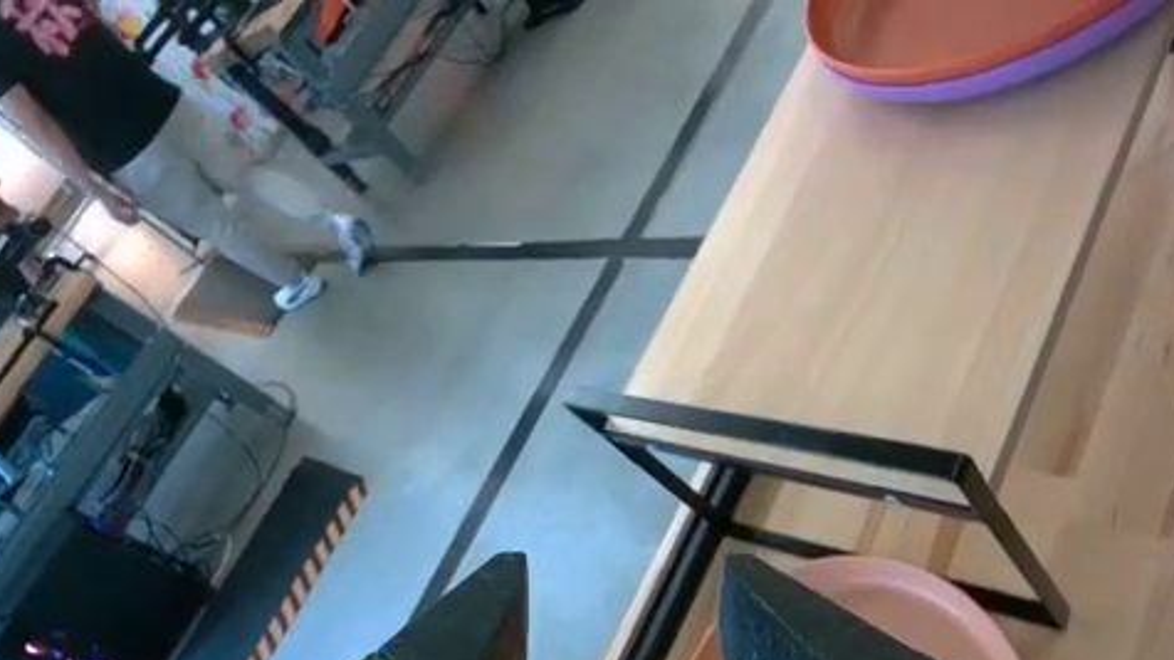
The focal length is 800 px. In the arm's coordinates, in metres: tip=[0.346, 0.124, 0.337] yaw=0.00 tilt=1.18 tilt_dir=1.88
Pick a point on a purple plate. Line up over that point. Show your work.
Purple plate: at (965, 87)
Where the gripper would land: below the picture
Error right in the picture ≈ 0.102 m
Error up in the picture ≈ 0.322 m
Picture right, in the arm's axes = (cos(yaw), sin(yaw)) = (cos(0.00), sin(0.00)) = (1.000, 0.000)
Picture up, in the arm's axes = (-sin(yaw), cos(yaw)) = (0.000, 1.000)
Move = error right * picture right + error up * picture up = 0.102 * (1.000, 0.000) + 0.322 * (0.000, 1.000) = (0.102, 0.322) m
New position = tip + move = (0.346, 0.124) + (0.102, 0.322) = (0.448, 0.446) m
Length of the move = sqrt(0.102^2 + 0.322^2) = 0.338 m
Lined up already (within 0.02 m)? 0.338 >= 0.02, so no
